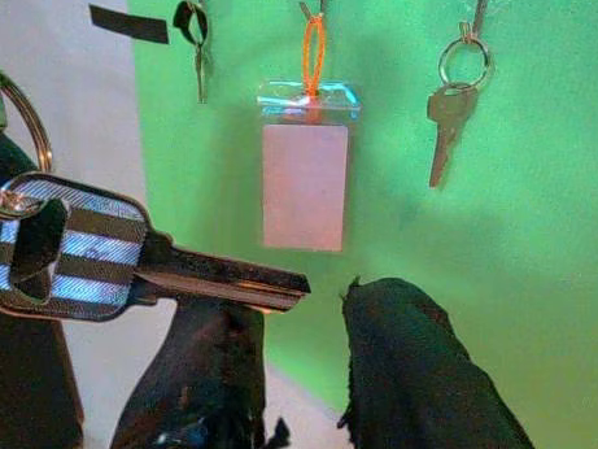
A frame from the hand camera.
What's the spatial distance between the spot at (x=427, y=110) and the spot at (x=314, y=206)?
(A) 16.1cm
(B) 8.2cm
(B) 8.2cm
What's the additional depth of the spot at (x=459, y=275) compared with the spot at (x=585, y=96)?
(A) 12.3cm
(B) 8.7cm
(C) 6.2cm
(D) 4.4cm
(C) 6.2cm
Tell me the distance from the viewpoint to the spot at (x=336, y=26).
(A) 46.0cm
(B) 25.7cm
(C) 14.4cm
(B) 25.7cm
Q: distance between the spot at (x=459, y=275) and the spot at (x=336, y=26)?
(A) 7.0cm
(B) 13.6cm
(B) 13.6cm
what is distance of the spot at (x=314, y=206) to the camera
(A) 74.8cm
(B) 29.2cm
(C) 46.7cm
(B) 29.2cm
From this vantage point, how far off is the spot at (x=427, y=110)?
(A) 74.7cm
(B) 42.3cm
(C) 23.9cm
(C) 23.9cm
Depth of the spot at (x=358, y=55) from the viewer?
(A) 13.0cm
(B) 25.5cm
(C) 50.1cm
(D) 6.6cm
(B) 25.5cm
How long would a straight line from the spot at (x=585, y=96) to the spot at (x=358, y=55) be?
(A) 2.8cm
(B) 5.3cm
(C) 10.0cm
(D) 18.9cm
(C) 10.0cm
